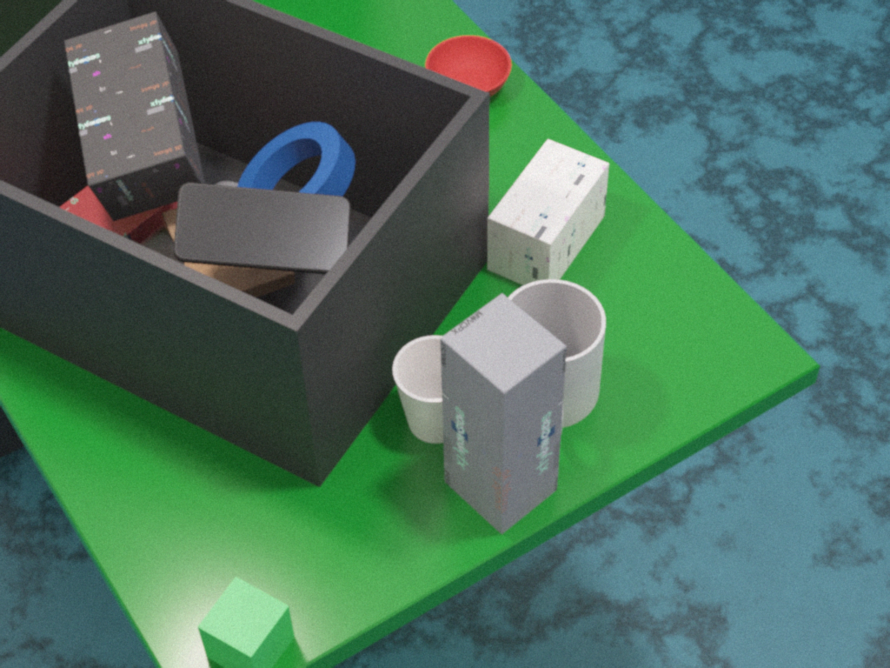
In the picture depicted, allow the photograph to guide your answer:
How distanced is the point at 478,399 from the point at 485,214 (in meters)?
0.30

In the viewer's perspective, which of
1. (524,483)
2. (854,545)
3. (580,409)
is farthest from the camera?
(854,545)

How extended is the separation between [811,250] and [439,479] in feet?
3.83

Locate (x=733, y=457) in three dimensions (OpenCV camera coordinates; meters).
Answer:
(0.392, 0.168, 2.172)

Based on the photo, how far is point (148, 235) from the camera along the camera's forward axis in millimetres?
1504

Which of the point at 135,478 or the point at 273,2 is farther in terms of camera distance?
the point at 273,2

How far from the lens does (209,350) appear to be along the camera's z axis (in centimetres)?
132.1

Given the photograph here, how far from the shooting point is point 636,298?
1520 millimetres

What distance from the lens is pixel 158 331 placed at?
4.415ft

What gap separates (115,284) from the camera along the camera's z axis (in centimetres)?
132.6

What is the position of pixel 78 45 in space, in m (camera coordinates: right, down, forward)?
(-0.328, -0.258, 1.433)

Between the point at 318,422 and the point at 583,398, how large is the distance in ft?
0.79

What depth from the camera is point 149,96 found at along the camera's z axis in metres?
1.39

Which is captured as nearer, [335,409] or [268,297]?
[335,409]

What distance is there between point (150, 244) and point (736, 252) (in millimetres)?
1189

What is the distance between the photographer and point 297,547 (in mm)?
1359

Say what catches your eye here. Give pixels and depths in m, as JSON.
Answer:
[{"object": "cube", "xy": [246, 628], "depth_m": 1.255}]

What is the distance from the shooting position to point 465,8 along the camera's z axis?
108.24 inches
